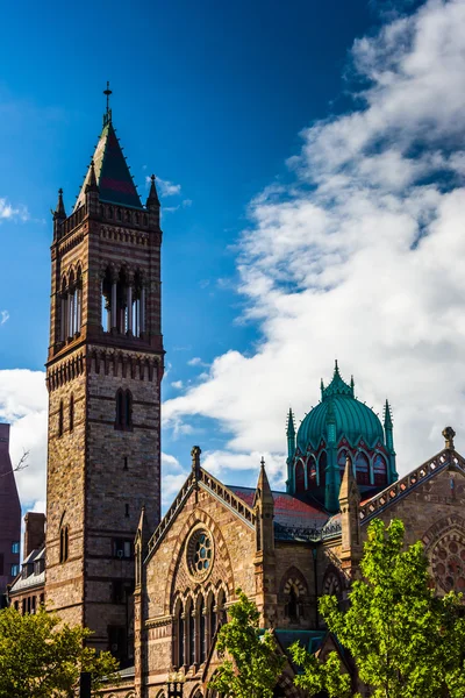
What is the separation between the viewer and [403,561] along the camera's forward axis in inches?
1853

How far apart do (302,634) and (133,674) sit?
61.2 ft

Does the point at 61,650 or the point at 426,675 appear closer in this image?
the point at 426,675

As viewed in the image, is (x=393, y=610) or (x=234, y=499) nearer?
(x=393, y=610)

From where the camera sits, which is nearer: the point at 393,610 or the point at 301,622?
the point at 393,610

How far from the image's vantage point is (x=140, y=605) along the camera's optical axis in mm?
76812

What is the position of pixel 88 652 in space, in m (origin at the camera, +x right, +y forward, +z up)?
(-8.32, 67.69, -17.54)

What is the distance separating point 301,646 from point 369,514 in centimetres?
812

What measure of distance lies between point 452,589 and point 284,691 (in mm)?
11826

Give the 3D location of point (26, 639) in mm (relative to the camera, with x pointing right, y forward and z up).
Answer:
(-11477, 65000, -16132)

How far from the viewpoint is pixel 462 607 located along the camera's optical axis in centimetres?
5884

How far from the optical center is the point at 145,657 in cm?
7519

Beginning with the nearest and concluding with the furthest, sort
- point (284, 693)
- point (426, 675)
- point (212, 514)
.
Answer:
point (426, 675) < point (284, 693) < point (212, 514)

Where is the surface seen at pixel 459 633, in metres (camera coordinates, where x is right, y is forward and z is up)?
(9.16, 47.09, -11.45)

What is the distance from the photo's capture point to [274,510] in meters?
72.3

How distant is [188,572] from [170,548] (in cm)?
311

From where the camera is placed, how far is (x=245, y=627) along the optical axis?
2147 inches

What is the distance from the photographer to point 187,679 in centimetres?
6981

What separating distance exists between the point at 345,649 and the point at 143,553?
1991 cm

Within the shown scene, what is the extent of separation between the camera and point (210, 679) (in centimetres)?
6391

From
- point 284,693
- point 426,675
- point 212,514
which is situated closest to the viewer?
point 426,675

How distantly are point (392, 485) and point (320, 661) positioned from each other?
35.2ft

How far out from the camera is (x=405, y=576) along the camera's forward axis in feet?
153
